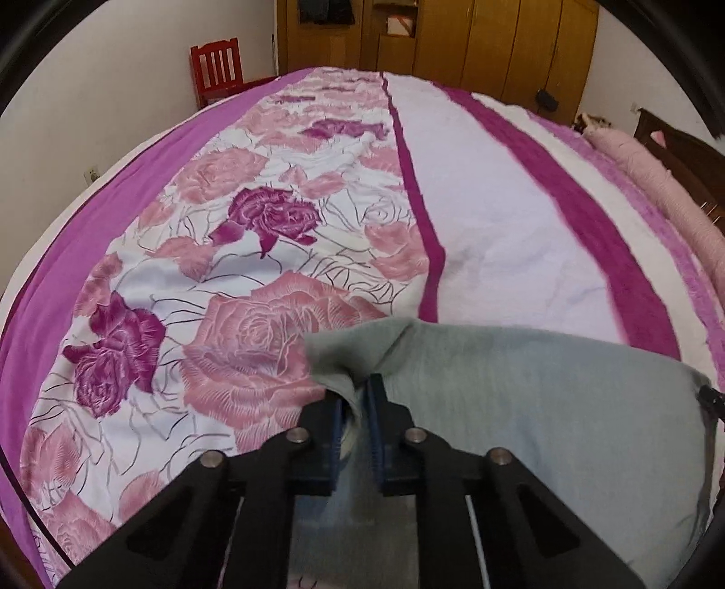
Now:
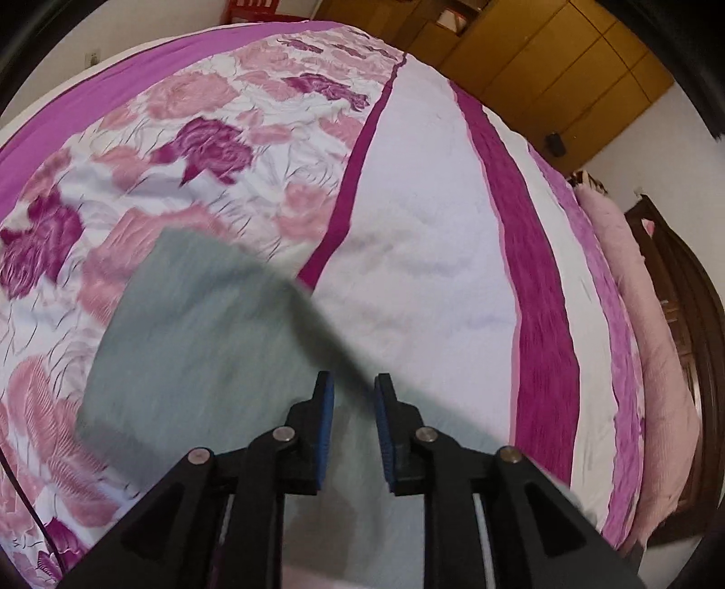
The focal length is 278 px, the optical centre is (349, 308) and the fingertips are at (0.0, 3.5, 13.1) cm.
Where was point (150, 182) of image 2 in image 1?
[225, 263]
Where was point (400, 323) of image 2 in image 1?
[522, 324]
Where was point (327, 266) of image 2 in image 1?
[439, 295]
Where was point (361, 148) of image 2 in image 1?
[408, 173]
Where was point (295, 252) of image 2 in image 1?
[410, 290]
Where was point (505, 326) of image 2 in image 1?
[598, 293]
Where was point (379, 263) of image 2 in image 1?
[479, 275]
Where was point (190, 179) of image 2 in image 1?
[270, 249]
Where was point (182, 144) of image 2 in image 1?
[240, 219]
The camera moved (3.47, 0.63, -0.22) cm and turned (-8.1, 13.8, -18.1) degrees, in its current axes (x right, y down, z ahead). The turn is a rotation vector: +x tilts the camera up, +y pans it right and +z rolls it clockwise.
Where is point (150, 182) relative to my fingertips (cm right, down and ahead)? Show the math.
In image 1: (225, 263)
Lens distortion: too large to triangulate
Estimated depth ~ 13.6 cm
Right of the camera ~ -13.3 cm
Down from the camera ~ -8.5 cm
Offset = (right, down, depth) - fingertips = (-13.3, -8.5, 13.6) - (0.0, 3.5, 13.1) = (-13.3, -12.0, 0.5) cm
Between the fingers? no
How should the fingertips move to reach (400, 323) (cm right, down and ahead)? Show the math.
In image 1: (522, 324)
Lens distortion: too large to triangulate
Estimated depth ~ 18.9 cm
Right of the camera = (x - centre x) * depth / focal length = (400 - 349) * 18.9 / 278 = 3.5 cm
Down from the camera = (y - centre y) * depth / focal length = (323 - 308) * 18.9 / 278 = 1.0 cm
Offset = (right, down, depth) - fingertips = (3.5, 1.0, 18.9) - (0.0, 3.5, 13.1) = (3.5, -2.5, 5.8) cm
Between the fingers? no
